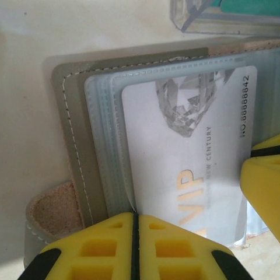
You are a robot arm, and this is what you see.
[INFO] the pale VIP credit card @ column 185, row 176 depth value (centimetres): 9.1
[INFO] depth at the open grey-brown stitched card holder @ column 71, row 146 (centimetres): 8.3
[INFO] the pale VIP credit card @ column 185, row 176 to the open grey-brown stitched card holder @ column 71, row 146 dist (centimetres): 4.5
[INFO] distance camera to the surface at column 222, row 39 (centimetres): 9.2
[INFO] the surface at column 84, row 73–the surface at column 132, row 196 distance (centimetres): 4.8
[INFO] lens-to-surface at column 37, row 234 distance (centimetres): 8.3
